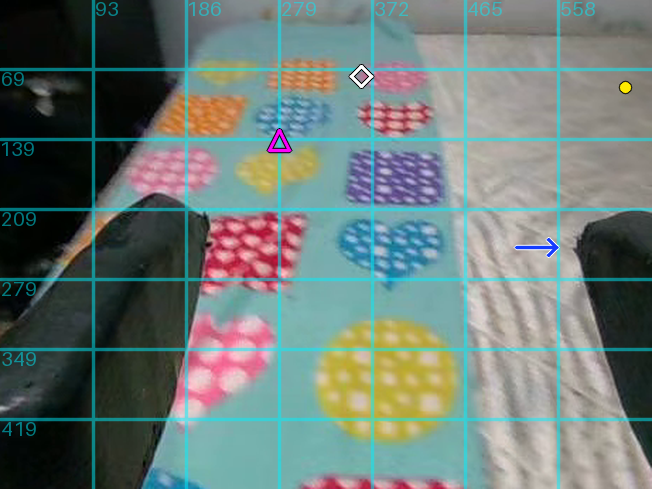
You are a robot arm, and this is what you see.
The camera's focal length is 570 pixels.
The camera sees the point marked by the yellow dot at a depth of 1027 millimetres.
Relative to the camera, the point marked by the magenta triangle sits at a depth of 889 millimetres.
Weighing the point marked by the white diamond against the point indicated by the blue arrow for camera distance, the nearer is the point indicated by the blue arrow.
